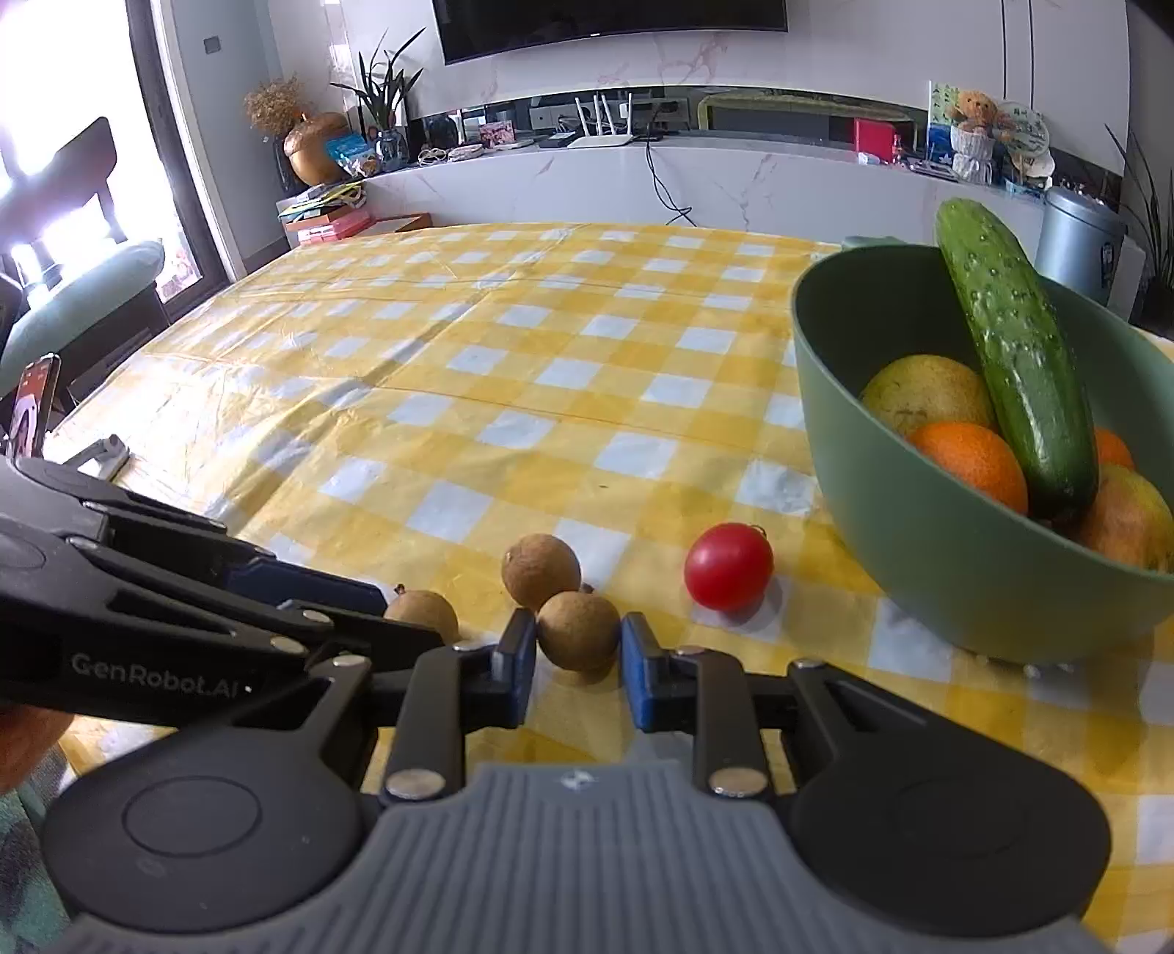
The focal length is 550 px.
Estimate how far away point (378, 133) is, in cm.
183.4
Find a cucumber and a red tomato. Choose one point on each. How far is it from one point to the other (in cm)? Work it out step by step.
Cucumber: pixel (1037, 395), depth ≈ 12.3 cm
Red tomato: pixel (731, 558), depth ≈ 16.7 cm
Offset across the image ≈ 10.5 cm
Depth offset = 16.7 − 12.3 = 4.4 cm
Total distance = √(offset across the image² + depth offset²) = √(10.5² + 4.4²) = 11.4 cm
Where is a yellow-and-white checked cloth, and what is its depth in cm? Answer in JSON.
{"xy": [385, 409], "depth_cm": 29.4}
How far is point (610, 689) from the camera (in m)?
0.162
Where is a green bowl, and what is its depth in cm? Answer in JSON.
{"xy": [988, 577], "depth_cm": 10.4}
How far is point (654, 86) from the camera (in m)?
1.439
